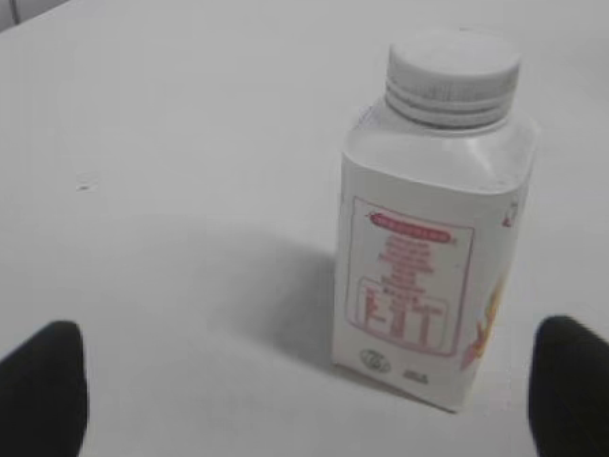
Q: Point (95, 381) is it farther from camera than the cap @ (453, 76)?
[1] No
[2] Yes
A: 2
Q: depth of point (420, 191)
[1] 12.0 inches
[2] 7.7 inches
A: 2
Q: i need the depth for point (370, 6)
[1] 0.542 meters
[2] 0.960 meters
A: 1
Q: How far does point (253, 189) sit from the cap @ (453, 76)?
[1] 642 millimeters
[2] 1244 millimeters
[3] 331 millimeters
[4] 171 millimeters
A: 4
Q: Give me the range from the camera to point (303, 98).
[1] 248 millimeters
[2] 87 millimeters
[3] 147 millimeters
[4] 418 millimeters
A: 4
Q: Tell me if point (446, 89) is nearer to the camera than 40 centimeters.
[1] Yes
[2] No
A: 1
